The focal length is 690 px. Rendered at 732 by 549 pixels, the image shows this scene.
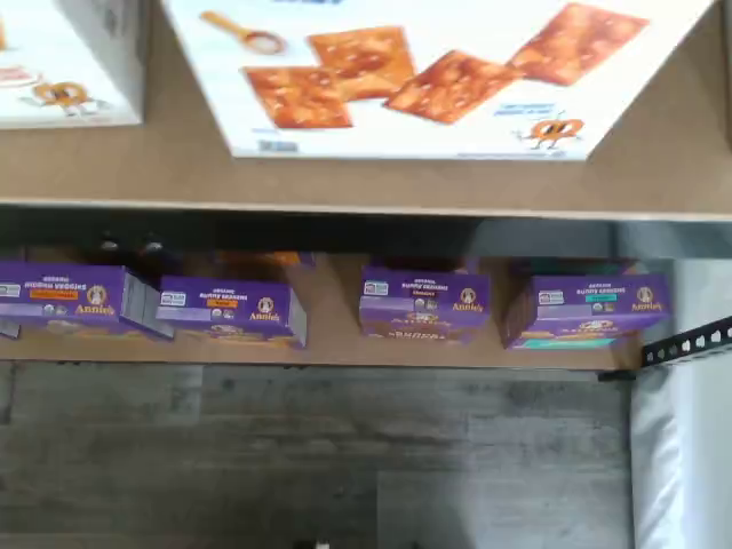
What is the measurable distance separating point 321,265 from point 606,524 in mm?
513

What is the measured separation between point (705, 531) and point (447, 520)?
0.32 meters

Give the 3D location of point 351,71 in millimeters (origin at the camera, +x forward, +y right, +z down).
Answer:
(206, -7, -64)

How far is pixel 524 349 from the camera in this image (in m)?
0.90

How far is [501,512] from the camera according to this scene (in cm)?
92.9

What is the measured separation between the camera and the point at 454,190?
272 mm

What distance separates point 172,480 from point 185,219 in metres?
0.74

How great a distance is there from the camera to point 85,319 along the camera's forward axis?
0.73 meters

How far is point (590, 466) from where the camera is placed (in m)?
0.94

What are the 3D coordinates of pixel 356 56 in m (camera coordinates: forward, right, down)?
(0.198, -0.006, -0.066)

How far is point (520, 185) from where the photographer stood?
0.27 metres

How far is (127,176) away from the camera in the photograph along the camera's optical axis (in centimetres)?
27.4

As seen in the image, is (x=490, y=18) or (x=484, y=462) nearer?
(x=490, y=18)

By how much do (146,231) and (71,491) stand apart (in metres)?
0.77

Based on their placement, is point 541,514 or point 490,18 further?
point 541,514

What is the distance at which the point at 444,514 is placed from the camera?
93.0cm

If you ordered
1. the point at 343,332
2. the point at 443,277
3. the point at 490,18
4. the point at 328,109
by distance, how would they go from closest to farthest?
the point at 490,18 < the point at 328,109 < the point at 443,277 < the point at 343,332

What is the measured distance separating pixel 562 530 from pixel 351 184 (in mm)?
788

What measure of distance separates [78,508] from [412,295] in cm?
57.0

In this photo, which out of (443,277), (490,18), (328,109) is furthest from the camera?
(443,277)

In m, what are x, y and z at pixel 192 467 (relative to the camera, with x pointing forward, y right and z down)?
(0.948, -0.250, 0.246)

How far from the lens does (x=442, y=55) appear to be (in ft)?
0.65

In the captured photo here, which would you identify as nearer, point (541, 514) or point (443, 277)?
point (443, 277)
